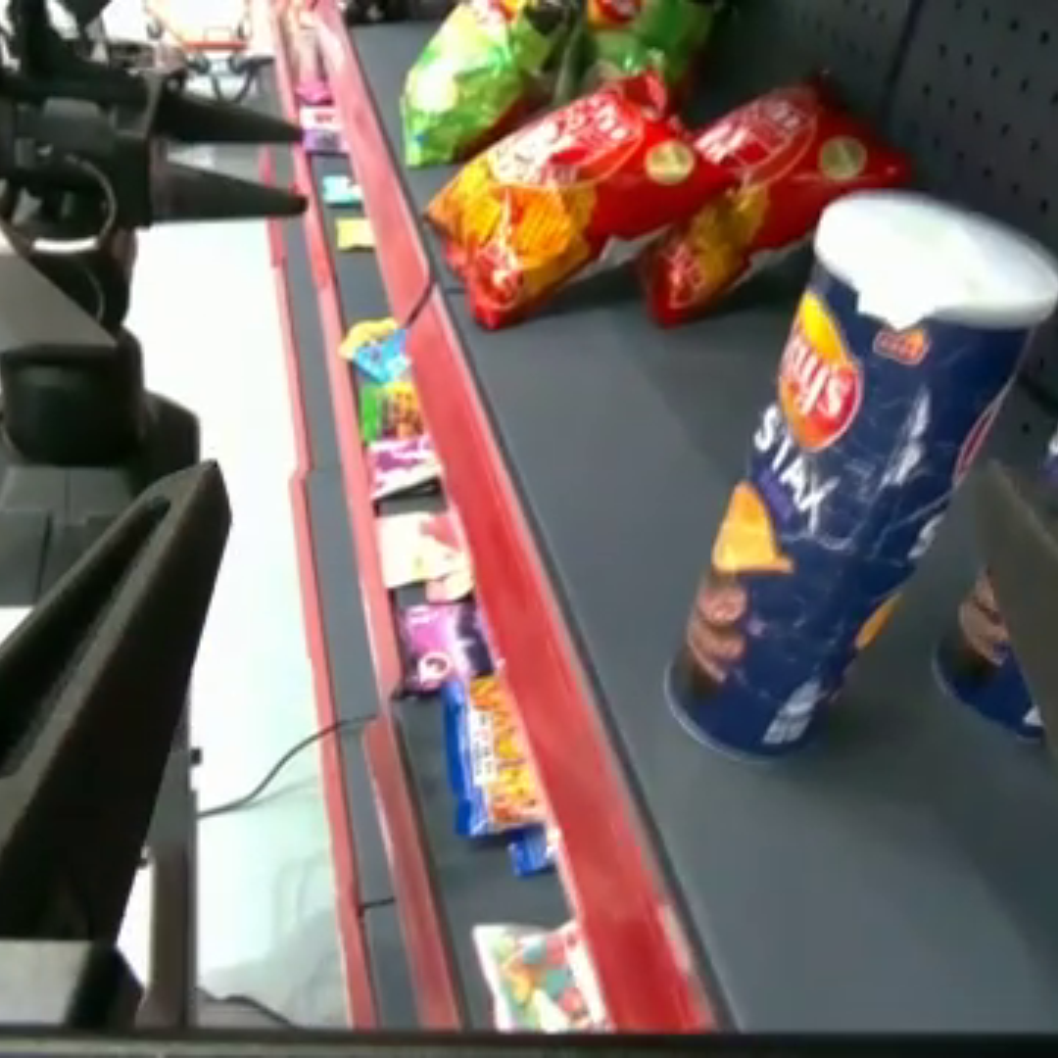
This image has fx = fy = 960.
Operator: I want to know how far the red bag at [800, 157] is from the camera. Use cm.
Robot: 65.9 cm from the camera.
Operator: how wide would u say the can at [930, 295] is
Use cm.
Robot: I'd estimate 6.6 cm.
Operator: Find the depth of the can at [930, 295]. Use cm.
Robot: I'd say 25.2 cm.
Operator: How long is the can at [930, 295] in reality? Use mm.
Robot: About 212 mm, I think.
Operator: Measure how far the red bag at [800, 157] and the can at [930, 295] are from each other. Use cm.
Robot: ~45.9 cm
